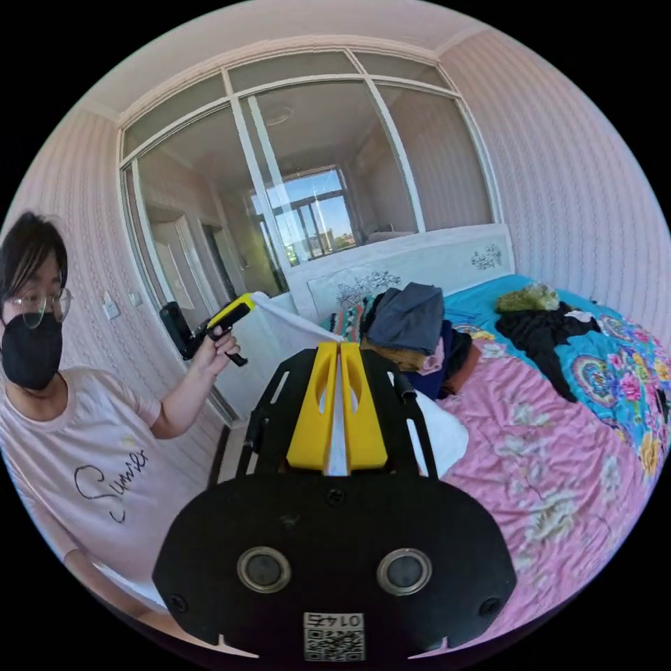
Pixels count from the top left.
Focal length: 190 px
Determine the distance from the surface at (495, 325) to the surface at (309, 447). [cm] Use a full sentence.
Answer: Measured in 3D, the distance from the surface at (495, 325) to the surface at (309, 447) is 104.2 centimeters.
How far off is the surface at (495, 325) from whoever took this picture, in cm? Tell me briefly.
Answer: The surface at (495, 325) sits 74.4 centimeters from the camera.
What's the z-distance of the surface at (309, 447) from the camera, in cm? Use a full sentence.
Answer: The image puts the surface at (309, 447) at a depth of 6.2 centimeters.
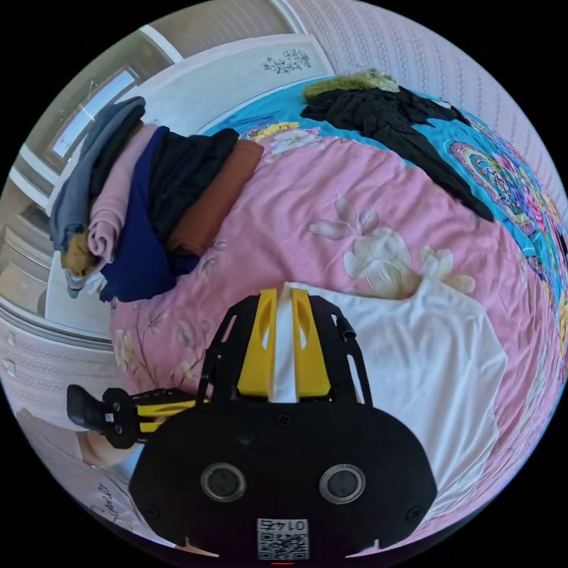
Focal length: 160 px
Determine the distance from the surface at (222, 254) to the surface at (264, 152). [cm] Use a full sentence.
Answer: Measured in 3D, the distance from the surface at (222, 254) to the surface at (264, 152) is 23.2 centimeters.
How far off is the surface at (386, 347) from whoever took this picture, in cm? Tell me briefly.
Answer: The surface at (386, 347) sits 12.3 centimeters from the camera.
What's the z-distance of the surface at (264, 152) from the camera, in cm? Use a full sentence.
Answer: The image puts the surface at (264, 152) at a depth of 25.9 centimeters.
